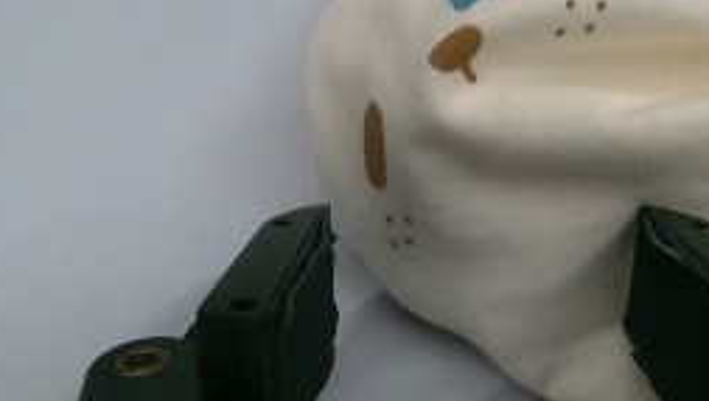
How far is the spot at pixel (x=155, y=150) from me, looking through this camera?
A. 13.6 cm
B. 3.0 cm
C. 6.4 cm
A
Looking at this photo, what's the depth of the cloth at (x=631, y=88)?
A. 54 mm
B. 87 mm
B
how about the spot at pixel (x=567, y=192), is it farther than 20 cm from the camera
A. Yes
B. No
B
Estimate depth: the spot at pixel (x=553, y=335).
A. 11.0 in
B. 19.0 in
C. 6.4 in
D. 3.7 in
D
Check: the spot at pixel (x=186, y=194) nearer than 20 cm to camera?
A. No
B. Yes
B
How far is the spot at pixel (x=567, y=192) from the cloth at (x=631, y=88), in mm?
18 mm.
